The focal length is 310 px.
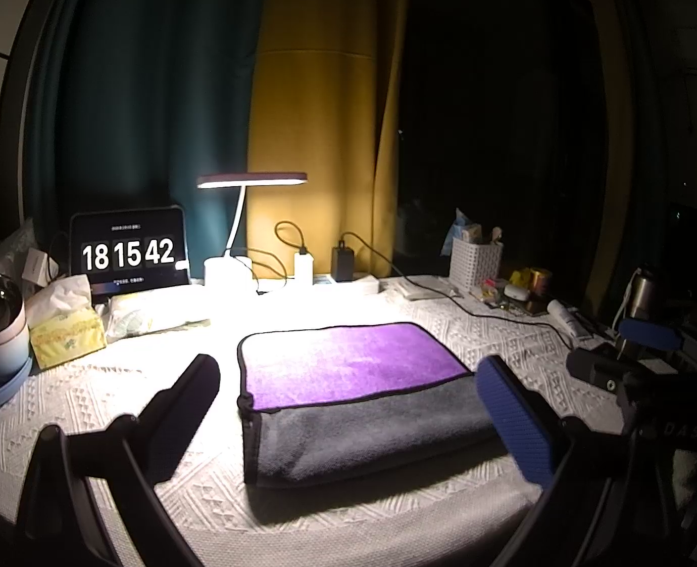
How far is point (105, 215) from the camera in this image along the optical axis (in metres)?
0.450

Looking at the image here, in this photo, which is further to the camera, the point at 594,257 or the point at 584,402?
the point at 594,257

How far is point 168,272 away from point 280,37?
504 millimetres

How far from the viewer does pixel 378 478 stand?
239 mm

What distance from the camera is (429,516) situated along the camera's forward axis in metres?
0.199

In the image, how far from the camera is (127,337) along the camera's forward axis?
381 mm

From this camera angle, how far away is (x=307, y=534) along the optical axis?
179mm

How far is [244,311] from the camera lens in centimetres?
52.9

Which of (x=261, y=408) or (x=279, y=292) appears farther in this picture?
(x=279, y=292)

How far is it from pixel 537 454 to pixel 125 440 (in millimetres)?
108

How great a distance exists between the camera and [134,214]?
487mm

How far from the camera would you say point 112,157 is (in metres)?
0.452

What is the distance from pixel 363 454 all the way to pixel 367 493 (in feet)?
0.124

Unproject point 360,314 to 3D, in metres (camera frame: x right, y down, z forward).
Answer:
(0.023, 0.057, 0.562)

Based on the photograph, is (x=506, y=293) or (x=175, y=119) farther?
(x=506, y=293)

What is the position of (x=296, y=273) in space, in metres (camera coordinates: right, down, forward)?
(-0.102, -0.019, 0.600)

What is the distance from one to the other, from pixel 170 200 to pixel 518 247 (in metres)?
0.940

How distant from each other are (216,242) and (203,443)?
433 mm

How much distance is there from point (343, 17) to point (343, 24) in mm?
18

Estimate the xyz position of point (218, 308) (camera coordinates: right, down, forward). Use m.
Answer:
(-0.233, 0.046, 0.522)

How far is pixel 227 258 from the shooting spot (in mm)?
563

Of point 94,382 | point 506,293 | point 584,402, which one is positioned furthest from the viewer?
point 506,293

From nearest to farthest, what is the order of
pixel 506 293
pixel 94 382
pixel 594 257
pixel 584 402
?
pixel 94 382
pixel 584 402
pixel 506 293
pixel 594 257
